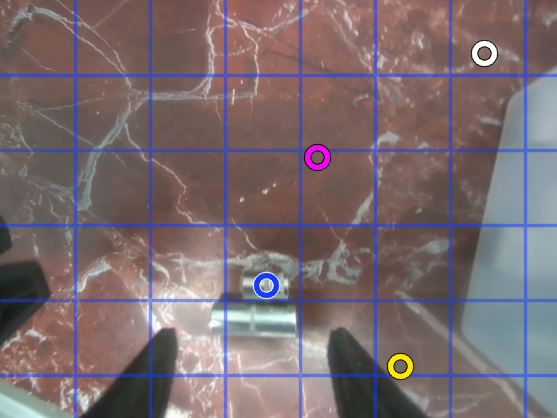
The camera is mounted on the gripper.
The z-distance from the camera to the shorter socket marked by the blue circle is 134 mm.
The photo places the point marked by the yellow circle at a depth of 145 mm.
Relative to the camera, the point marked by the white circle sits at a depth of 149 mm.
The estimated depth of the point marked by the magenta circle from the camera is 146 mm.
